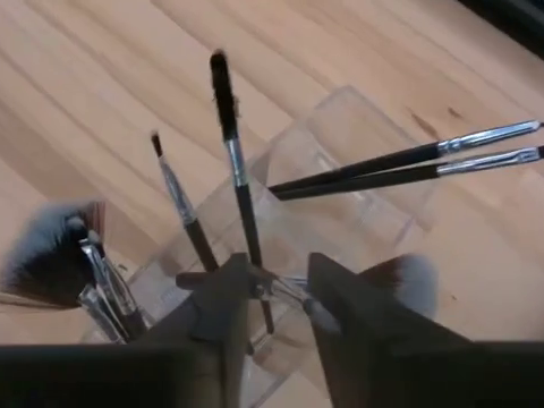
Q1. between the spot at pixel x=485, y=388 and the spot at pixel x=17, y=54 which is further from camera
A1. That would be the spot at pixel x=17, y=54.

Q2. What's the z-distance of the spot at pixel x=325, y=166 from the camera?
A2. Depth: 232 mm.

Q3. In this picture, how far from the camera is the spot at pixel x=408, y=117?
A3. The depth is 239 mm.

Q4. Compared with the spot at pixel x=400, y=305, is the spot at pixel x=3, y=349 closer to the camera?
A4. yep

